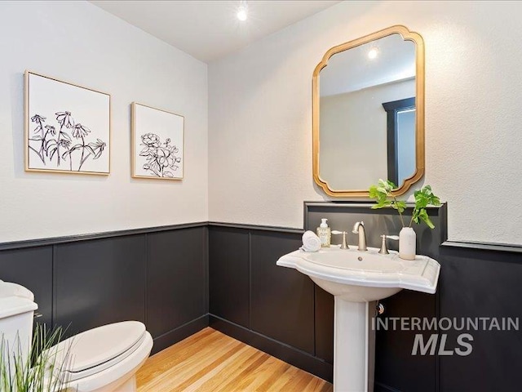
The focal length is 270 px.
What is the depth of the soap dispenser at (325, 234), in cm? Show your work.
Endpoints: (320, 220), (329, 246)
True span: about 17.6 cm
Span in the image = sqrt((329 - 320)^2 + (246 - 220)^2) = 28 px
Depth = focal length * true span / span in the image = 270 * 17.6 / 28 = 169.7 cm
